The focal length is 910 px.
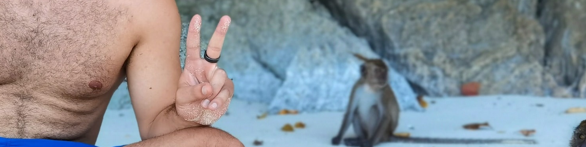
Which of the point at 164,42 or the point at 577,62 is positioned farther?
the point at 577,62

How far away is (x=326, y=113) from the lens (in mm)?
6137

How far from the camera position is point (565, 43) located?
689 cm

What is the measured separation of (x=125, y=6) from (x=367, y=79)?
314cm

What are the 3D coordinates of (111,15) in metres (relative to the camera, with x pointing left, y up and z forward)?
(0.49, 0.16, 2.44)

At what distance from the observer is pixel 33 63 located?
7.80ft

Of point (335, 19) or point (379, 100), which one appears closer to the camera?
point (379, 100)

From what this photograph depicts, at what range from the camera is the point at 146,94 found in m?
2.45

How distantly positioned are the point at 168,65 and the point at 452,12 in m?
4.63

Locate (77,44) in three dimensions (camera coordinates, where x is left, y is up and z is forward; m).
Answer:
(0.57, 0.08, 2.40)

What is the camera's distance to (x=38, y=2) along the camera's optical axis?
2385mm

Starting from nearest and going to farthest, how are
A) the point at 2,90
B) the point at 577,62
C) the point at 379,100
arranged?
the point at 2,90 → the point at 379,100 → the point at 577,62

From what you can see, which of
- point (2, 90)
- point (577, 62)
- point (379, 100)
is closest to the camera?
point (2, 90)

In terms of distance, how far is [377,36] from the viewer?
22.9 ft

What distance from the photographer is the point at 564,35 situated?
6895 millimetres

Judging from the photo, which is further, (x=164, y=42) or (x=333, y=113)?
(x=333, y=113)

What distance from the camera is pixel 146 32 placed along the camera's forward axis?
248 cm

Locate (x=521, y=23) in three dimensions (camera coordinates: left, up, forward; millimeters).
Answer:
(-1699, 366, 6896)

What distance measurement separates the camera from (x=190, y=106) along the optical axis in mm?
2261

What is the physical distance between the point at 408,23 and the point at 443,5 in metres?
0.28

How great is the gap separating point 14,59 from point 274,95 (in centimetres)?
412

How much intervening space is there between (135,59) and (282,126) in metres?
2.93

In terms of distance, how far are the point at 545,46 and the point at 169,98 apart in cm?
517
